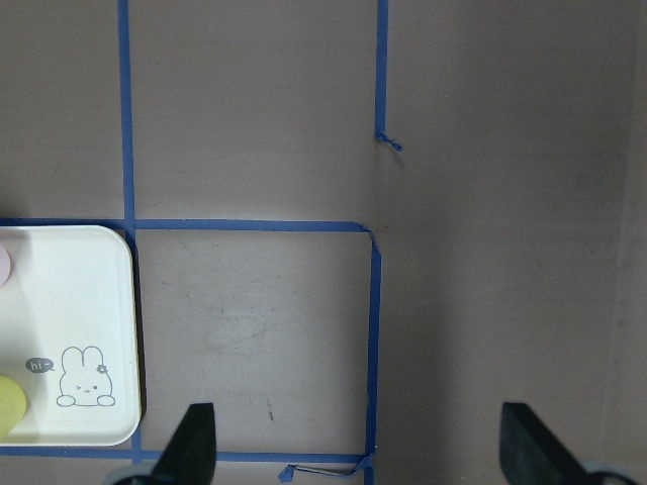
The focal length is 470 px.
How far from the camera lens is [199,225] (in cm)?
45.9

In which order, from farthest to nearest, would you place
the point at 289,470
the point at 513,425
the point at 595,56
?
the point at 289,470 → the point at 595,56 → the point at 513,425

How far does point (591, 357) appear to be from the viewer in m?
0.47

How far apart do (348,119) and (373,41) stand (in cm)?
7.5

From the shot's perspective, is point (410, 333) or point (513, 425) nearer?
point (513, 425)

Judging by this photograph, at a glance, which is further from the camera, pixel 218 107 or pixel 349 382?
pixel 349 382

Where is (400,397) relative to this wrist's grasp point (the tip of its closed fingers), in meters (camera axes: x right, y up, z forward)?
(0.064, -0.099, 0.318)

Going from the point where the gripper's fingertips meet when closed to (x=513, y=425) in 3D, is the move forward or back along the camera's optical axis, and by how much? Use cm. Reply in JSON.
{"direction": "back", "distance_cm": 2.4}

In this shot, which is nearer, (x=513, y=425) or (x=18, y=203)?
(x=513, y=425)

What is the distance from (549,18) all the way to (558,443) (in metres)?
0.44

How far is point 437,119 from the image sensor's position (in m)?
0.45

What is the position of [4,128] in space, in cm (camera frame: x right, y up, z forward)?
(-30.9, 11.1, 44.9)

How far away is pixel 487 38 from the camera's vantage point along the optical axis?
43.8 centimetres

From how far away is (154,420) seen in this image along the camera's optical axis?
1.579 feet

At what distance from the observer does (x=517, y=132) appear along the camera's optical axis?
1.469 ft

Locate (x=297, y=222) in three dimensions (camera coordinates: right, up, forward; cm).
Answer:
(-2.8, 2.1, 45.8)

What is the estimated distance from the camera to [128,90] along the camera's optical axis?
0.44 m

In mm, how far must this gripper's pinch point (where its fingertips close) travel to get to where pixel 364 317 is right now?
310

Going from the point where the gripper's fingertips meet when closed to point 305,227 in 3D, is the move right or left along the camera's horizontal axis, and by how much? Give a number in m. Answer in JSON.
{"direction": "left", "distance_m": 0.032}

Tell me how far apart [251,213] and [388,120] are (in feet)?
0.52

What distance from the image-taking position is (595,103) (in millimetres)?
444

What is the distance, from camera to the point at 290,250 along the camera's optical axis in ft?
1.51

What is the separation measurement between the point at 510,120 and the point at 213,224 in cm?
30.2

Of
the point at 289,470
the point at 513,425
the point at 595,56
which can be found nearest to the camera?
the point at 513,425

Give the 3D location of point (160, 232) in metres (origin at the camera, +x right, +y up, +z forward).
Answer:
(-0.163, 0.011, 0.460)

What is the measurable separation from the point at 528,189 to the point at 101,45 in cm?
42.8
